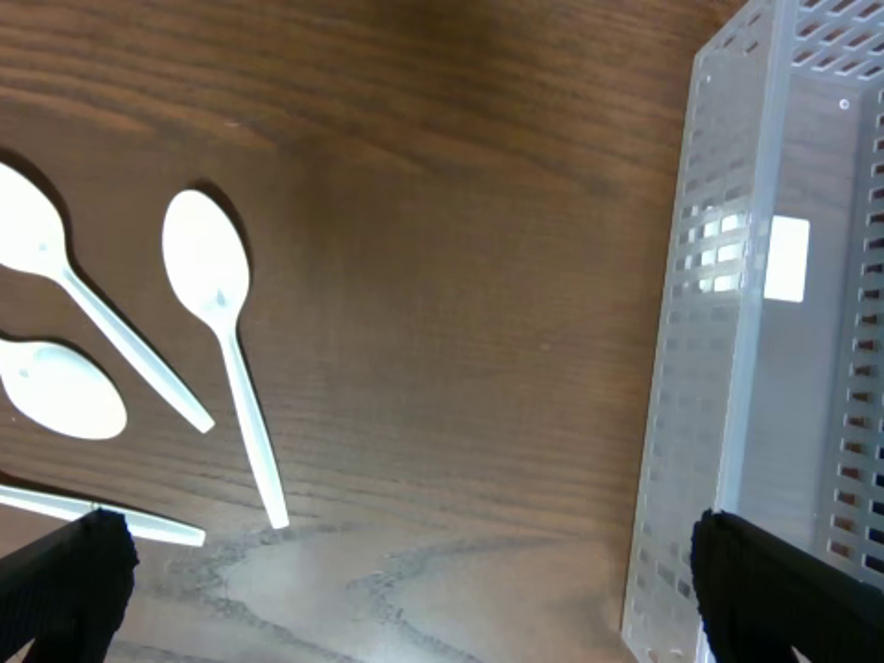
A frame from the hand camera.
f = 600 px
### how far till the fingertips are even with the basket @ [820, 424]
200 mm more.

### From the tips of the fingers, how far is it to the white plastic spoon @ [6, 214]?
The fingertips are 278 mm from the white plastic spoon @ [6, 214].

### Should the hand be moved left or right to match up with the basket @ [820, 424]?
Right.

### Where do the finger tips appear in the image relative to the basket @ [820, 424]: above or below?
The finger tips appear below the basket @ [820, 424] in the image.

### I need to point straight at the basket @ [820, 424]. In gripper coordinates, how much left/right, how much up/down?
Aligning the claw with the basket @ [820, 424] in the gripper frame takes 228 mm right and 116 mm down.

